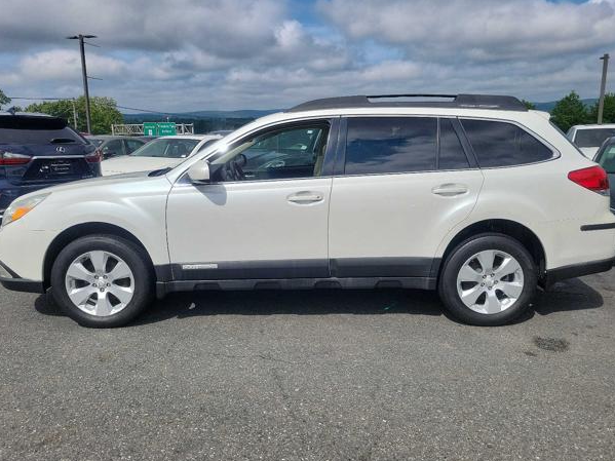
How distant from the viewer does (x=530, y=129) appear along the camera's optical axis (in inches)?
158

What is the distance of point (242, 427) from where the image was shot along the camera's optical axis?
2.71 m

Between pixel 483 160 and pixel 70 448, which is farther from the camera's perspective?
pixel 483 160

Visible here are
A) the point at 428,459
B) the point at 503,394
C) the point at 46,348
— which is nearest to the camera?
the point at 428,459

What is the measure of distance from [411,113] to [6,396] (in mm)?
3405

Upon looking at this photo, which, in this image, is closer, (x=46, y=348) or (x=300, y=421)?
(x=300, y=421)

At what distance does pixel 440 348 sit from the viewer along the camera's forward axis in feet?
12.0

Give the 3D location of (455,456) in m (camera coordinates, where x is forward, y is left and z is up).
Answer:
(2.48, -0.72, -1.10)

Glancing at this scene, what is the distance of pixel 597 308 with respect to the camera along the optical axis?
4.52m

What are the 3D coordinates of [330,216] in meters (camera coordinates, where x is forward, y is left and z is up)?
(3.89, -0.17, 0.11)

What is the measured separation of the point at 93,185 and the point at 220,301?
1.47 meters

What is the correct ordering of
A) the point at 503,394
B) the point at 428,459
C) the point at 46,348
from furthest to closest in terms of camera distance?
the point at 46,348
the point at 503,394
the point at 428,459

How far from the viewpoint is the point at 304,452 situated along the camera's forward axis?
2.51 metres

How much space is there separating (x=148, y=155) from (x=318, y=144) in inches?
317

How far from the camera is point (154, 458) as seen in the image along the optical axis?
2469mm

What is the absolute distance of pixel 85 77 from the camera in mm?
36398

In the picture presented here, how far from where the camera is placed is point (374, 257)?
398cm

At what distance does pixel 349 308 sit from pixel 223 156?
5.54ft

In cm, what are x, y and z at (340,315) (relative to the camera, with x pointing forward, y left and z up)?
(428, -28, -72)

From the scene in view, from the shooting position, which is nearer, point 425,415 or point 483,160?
point 425,415

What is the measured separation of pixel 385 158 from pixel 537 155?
1.20m

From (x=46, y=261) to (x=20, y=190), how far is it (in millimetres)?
3013

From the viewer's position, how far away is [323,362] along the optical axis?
3.43 meters
